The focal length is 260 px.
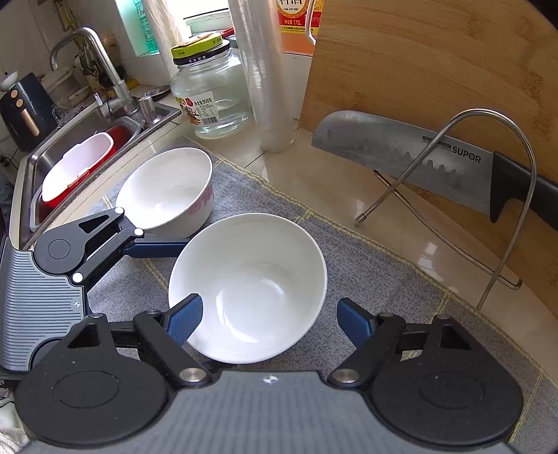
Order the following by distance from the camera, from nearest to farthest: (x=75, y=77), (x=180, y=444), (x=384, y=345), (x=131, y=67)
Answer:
1. (x=180, y=444)
2. (x=384, y=345)
3. (x=131, y=67)
4. (x=75, y=77)

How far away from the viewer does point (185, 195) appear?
28.7 centimetres

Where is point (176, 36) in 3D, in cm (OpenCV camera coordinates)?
(-14.8, -32.2, 30.0)

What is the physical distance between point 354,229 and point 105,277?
0.880 feet

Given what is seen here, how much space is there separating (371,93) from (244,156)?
0.19 meters

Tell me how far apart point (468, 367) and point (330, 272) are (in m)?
0.17

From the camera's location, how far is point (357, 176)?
270 mm

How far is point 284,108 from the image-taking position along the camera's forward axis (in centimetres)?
27.3

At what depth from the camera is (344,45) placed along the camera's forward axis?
0.17 meters

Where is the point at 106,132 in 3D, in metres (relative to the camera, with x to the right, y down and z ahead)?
(-0.403, -0.263, 0.511)

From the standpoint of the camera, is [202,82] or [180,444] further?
[202,82]

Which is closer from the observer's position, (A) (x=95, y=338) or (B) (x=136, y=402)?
(B) (x=136, y=402)

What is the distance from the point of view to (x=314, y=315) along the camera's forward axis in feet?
0.47

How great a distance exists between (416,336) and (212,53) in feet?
1.17

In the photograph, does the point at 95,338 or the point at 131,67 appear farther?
the point at 131,67

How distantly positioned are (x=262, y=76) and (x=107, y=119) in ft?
1.61

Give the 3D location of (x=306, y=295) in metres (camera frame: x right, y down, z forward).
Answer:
(0.025, 0.038, 0.171)

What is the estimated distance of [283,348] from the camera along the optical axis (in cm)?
13.7

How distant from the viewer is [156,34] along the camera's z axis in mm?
290

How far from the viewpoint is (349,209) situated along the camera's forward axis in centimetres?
24.8

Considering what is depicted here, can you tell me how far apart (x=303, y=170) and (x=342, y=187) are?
0.169 feet

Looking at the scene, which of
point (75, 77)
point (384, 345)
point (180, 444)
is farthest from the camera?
point (75, 77)

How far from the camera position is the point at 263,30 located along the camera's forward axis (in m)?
0.19
